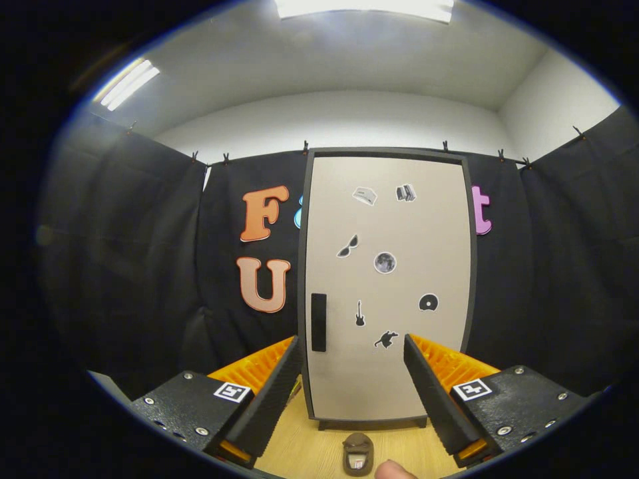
Prompt: In terms of distance to the camera, which is greater: point x=225, y=389 or point x=521, y=241? Tell me briefly.
Response: Probably point x=521, y=241.

Prompt: Of point x=452, y=254 and point x=496, y=219, which has the smaller depth? Tell me briefly.
Response: Looks like point x=452, y=254.

Prompt: Tell me how far into the scene point x=470, y=235 sits, measured from the camera. (Unit: cm) Tell me briefly.
Response: Roughly 38.2 centimetres from the viewpoint.

